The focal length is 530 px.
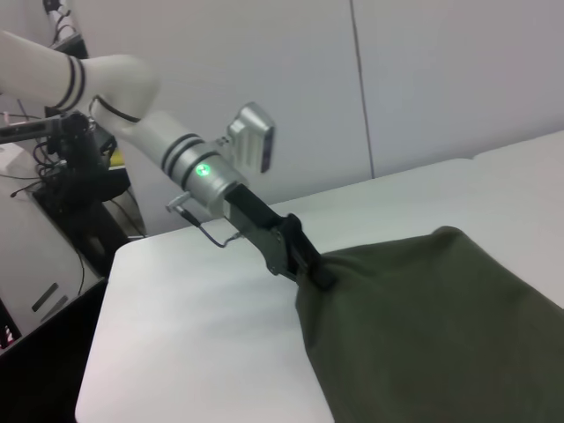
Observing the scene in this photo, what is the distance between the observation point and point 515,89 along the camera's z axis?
2.927 feet

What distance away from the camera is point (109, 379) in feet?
1.736

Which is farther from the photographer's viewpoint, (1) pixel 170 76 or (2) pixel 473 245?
(1) pixel 170 76

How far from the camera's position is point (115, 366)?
1.793 ft

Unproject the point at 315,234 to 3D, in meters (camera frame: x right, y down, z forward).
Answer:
(0.039, 0.030, 0.735)

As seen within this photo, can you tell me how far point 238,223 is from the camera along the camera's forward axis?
54.6cm

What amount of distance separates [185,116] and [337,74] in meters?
0.246

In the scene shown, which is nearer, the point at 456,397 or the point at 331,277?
the point at 456,397

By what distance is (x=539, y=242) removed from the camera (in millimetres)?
596

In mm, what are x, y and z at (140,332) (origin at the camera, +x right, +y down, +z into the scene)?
(-163, 133, 597)

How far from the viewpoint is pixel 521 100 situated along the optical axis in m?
0.901

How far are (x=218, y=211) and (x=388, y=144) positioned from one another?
0.435m

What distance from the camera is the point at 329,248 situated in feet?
2.253

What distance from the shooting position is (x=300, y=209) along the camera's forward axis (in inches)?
32.89

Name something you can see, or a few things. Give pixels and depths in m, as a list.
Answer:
- shirt [441,326]: 0.490 m

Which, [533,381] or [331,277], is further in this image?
[331,277]

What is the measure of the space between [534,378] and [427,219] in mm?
317

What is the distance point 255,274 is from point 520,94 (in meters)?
0.558
